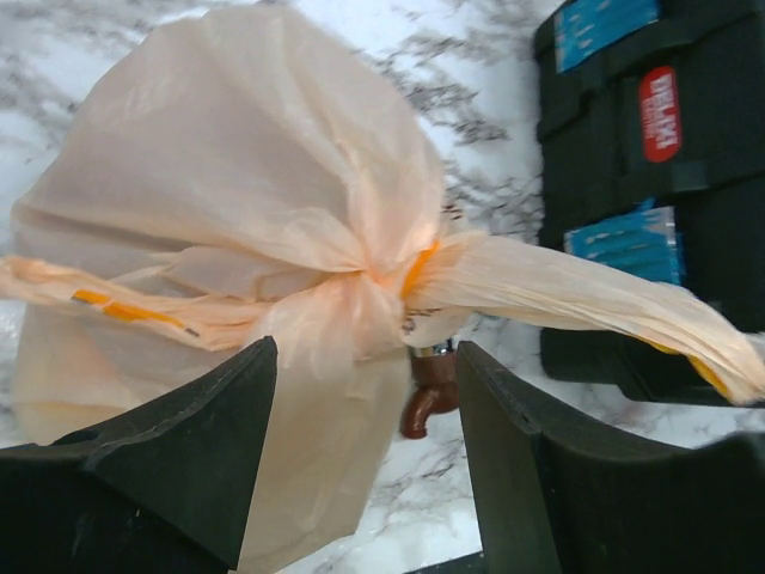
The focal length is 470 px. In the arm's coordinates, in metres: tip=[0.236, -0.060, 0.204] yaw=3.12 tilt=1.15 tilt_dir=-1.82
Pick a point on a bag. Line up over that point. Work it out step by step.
Bag: pixel (243, 188)
Going straight down, the gripper lands at: (336, 357)
Gap right in the image ≈ -0.034 m
Gap up in the image ≈ 0.070 m
Image right, in the arm's axes = (cos(yaw), sin(yaw)) = (cos(3.12), sin(3.12)) = (-1.000, 0.022)
Image up, in the arm's axes = (-sin(yaw), cos(yaw)) = (-0.022, -1.000)
Move = gap right × image right + gap up × image up = -0.034 × (-1.000, 0.022) + 0.070 × (-0.022, -1.000) = (0.032, -0.071) m
Target = tip + move = (0.236, -0.060) + (0.032, -0.071) = (0.268, -0.131) m
Length of the move = √(0.032² + (-0.071)²) = 0.078 m
Lined up before moving (within 0.02 m)? 0.078 ≥ 0.02, so no
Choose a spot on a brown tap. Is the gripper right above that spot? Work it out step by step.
Brown tap: pixel (434, 364)
Going straight down, the gripper lands at: (336, 357)
Gap right in the image ≈ 0.132 m
Gap up in the image ≈ 0.011 m
Image right, in the arm's axes = (cos(yaw), sin(yaw)) = (cos(3.12), sin(3.12)) = (-1.000, 0.022)
Image up, in the arm's axes = (-sin(yaw), cos(yaw)) = (-0.022, -1.000)
Move = gap right × image right + gap up × image up = 0.132 × (-1.000, 0.022) + 0.011 × (-0.022, -1.000) = (-0.132, -0.008) m
Target = tip + move = (0.236, -0.060) + (-0.132, -0.008) = (0.104, -0.068) m
Length of the move = √((-0.132)² + (-0.008)²) = 0.132 m
Lined up (within 0.02 m)? 0.132 ≥ 0.02, so no
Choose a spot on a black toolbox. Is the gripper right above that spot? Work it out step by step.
Black toolbox: pixel (658, 118)
Going straight down, the gripper lands at: (336, 357)
Gap right in the image ≈ 0.269 m
Gap up in the image ≈ 0.194 m
Image right, in the arm's axes = (cos(yaw), sin(yaw)) = (cos(3.12), sin(3.12)) = (-1.000, 0.022)
Image up, in the arm's axes = (-sin(yaw), cos(yaw)) = (-0.022, -1.000)
Move = gap right × image right + gap up × image up = 0.269 × (-1.000, 0.022) + 0.194 × (-0.022, -1.000) = (-0.273, -0.188) m
Target = tip + move = (0.236, -0.060) + (-0.273, -0.188) = (-0.037, -0.248) m
Length of the move = √((-0.273)² + (-0.188)²) = 0.331 m
Lined up (within 0.02 m)? 0.331 ≥ 0.02, so no
